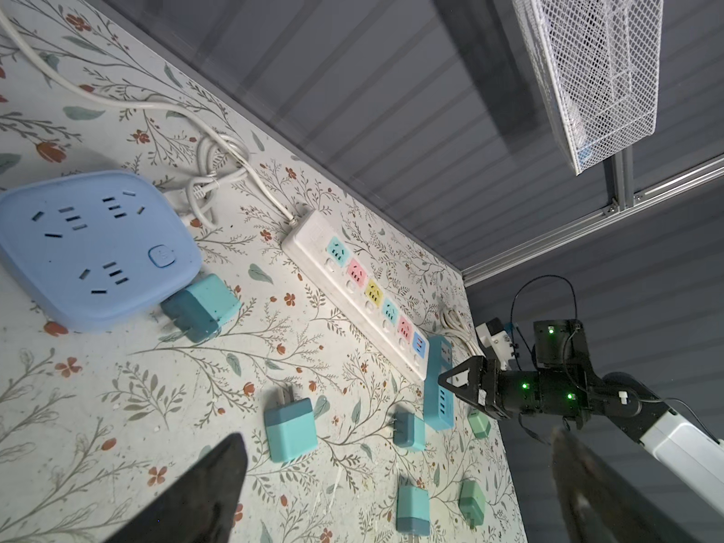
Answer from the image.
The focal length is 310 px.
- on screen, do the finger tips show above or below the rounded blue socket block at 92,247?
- Below
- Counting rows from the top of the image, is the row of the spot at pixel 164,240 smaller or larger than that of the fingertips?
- Smaller
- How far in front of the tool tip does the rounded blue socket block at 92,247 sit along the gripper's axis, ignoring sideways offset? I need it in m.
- Roughly 0.142 metres
